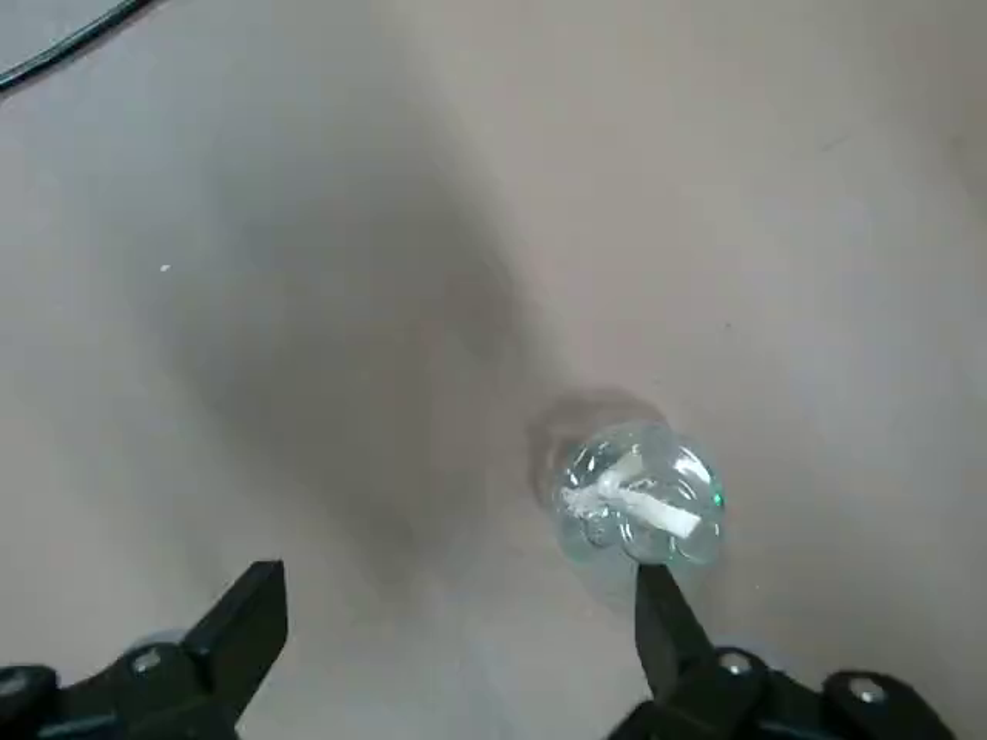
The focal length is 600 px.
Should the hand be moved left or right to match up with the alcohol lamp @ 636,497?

right

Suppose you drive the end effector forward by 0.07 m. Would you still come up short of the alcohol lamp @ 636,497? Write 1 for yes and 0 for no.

1

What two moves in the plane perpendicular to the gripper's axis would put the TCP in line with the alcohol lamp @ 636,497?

0.075 m to the right, 0.026 m down

